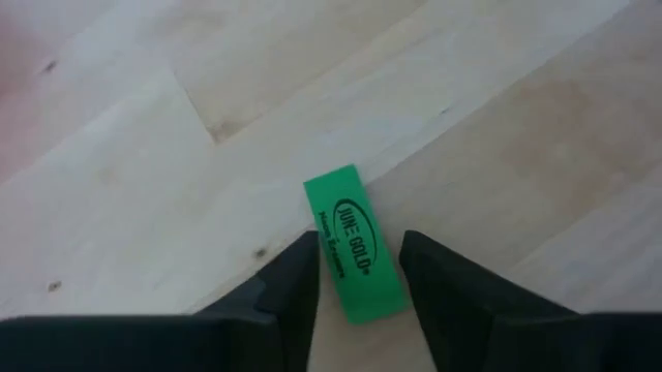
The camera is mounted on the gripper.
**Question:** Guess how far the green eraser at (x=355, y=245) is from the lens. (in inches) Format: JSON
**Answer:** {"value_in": 3.9}

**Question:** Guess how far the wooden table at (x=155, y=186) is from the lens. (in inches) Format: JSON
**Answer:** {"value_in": 4.8}

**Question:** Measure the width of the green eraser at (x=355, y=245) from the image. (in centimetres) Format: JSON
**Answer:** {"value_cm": 1.8}

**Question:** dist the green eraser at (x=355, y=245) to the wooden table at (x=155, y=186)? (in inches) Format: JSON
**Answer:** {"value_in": 3.0}

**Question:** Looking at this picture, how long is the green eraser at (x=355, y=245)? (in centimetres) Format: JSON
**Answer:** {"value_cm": 4.6}

